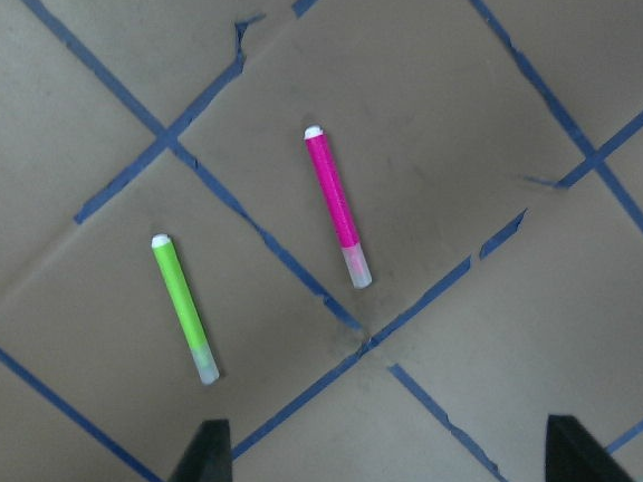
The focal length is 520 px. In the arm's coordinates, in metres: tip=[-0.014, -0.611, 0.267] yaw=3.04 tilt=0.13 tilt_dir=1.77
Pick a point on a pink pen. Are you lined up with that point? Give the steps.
Pink pen: at (316, 142)
Going straight down, the gripper lands at: (350, 247)
Error right in the picture: about -0.025 m
Error up in the picture: about 0.083 m
Picture right, in the arm's axes = (cos(yaw), sin(yaw)) = (cos(3.04), sin(3.04)) = (-0.995, 0.101)
Picture up, in the arm's axes = (-sin(yaw), cos(yaw)) = (-0.101, -0.995)
Move = error right * picture right + error up * picture up = -0.025 * (-0.995, 0.101) + 0.083 * (-0.101, -0.995) = (0.016, -0.085) m
New position = tip + move = (-0.014, -0.611) + (0.016, -0.085) = (0.002, -0.696) m
Length of the move = sqrt(0.016^2 + (-0.085)^2) = 0.086 m
Lined up (within 0.02 m)? 0.086 >= 0.02, so no
